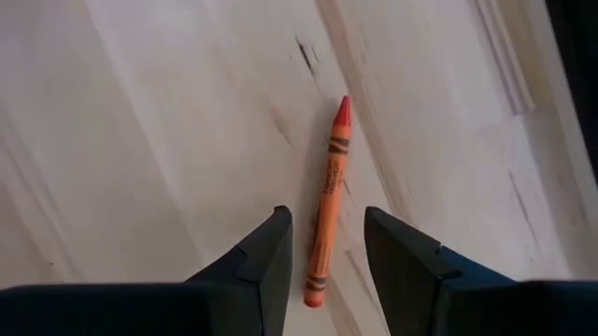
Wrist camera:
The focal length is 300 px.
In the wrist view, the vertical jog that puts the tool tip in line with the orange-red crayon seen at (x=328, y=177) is 0.8 centimetres up.
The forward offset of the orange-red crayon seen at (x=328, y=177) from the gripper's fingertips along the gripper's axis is 2.1 centimetres.
